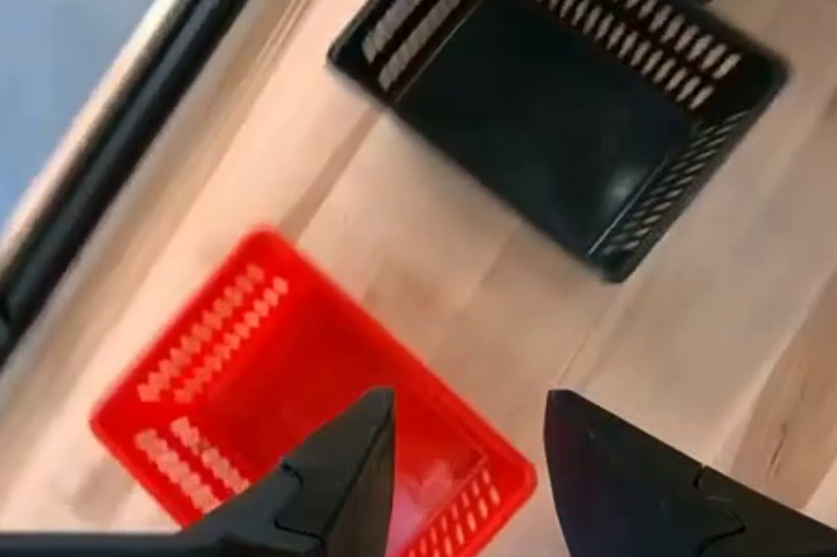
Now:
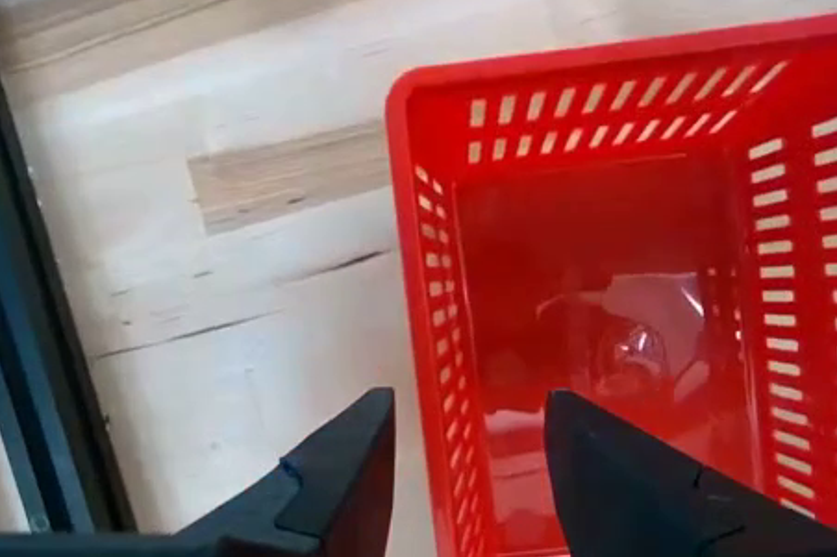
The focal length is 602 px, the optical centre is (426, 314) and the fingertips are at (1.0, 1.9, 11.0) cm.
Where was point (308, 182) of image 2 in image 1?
[118, 486]
